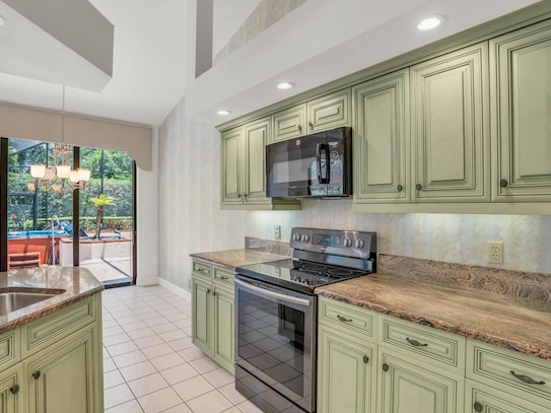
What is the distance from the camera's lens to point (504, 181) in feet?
4.57

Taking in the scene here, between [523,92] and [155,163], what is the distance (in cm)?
526

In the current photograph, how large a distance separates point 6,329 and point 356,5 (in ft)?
6.89

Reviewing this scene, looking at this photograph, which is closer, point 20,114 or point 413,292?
point 413,292

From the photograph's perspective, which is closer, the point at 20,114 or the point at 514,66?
the point at 514,66

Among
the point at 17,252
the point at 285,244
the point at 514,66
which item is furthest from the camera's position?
the point at 17,252

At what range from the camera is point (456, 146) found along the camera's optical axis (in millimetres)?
1553

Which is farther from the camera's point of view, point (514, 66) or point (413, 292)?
point (413, 292)

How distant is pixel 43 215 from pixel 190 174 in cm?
234

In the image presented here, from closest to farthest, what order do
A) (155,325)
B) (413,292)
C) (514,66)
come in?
(514,66)
(413,292)
(155,325)

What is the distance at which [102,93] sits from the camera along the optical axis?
13.9 feet

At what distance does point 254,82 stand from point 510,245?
6.07ft

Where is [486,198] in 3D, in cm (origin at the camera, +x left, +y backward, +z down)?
(-99, -145, -4)

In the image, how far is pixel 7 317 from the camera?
4.29 ft

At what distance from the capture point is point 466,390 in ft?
4.05

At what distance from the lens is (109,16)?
303cm

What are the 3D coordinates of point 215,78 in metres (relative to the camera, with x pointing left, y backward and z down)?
(0.50, -2.61, -1.08)

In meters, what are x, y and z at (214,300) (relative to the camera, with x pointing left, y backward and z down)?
(0.53, -2.69, 0.82)

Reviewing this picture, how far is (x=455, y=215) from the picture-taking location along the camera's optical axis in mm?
1822

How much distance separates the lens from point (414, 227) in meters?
2.00

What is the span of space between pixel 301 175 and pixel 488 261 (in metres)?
1.26

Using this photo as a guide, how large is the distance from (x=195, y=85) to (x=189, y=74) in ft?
0.87

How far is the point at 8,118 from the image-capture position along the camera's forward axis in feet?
13.5
